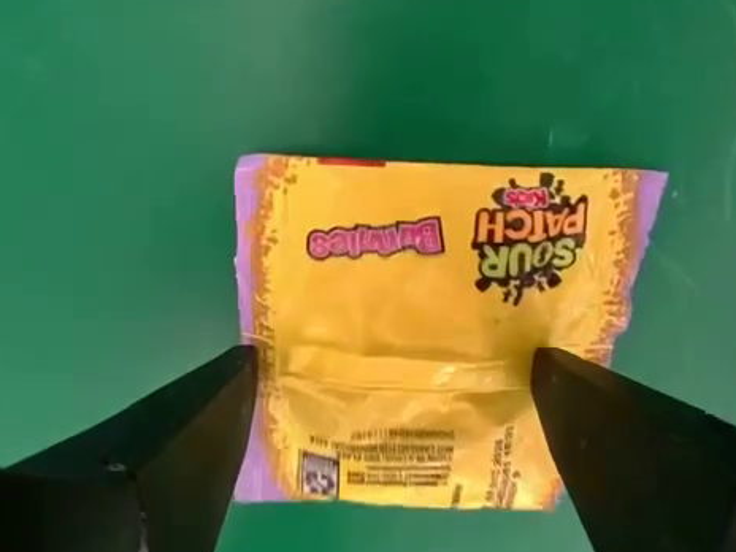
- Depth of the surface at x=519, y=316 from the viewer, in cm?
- About 10.0 cm.
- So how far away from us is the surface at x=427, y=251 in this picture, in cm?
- About 9.5 cm from the camera.
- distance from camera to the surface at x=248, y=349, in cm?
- Roughly 10.2 cm.
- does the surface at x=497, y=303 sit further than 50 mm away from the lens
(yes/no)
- Yes.
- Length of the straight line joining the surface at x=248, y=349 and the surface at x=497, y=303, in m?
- Roughly 0.050 m in a straight line.
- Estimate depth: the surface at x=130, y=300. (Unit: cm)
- 10.4 cm from the camera.
